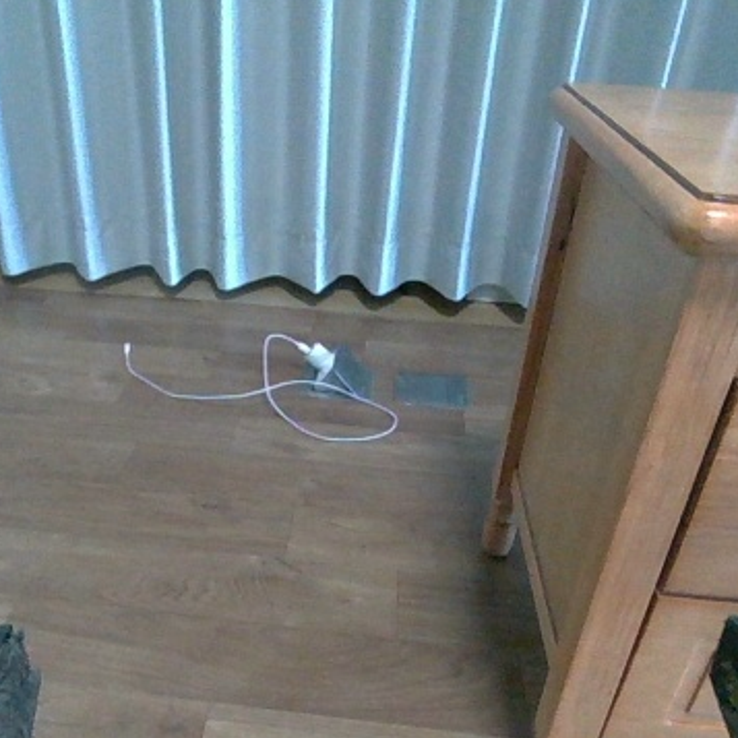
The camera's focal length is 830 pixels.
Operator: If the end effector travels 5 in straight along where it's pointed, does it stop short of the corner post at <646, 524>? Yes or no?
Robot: Yes
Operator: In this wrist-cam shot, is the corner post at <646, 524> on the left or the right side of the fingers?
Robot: Right, I think.
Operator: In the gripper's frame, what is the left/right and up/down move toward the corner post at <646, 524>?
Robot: Shift 8.2 in right and 7.7 in down.
